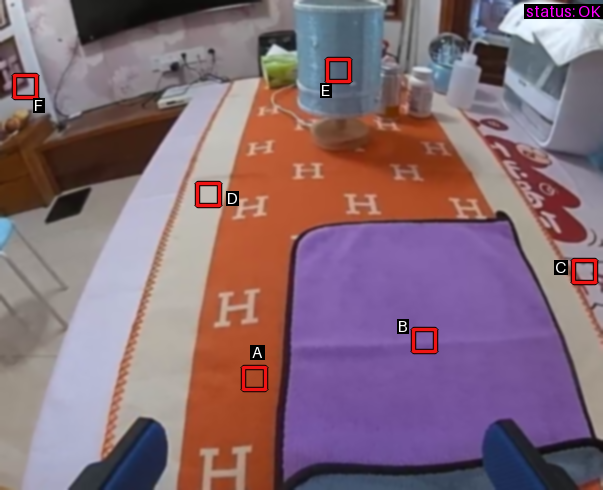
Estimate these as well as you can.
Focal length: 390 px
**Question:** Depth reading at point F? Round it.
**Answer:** 194 cm.

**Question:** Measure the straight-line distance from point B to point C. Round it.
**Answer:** 27 cm.

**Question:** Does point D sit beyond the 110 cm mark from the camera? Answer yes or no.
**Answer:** No.

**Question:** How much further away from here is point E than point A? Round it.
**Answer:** 19 cm.

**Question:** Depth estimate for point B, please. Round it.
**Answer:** 35 cm.

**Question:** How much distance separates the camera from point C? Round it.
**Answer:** 41 cm.

